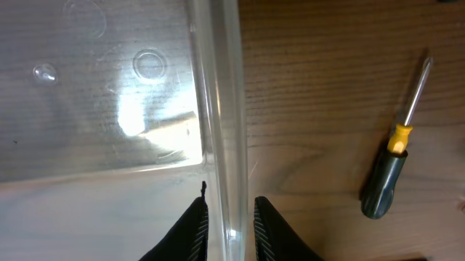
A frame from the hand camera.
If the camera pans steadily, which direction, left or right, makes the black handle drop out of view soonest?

left

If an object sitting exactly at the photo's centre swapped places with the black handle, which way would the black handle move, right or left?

left

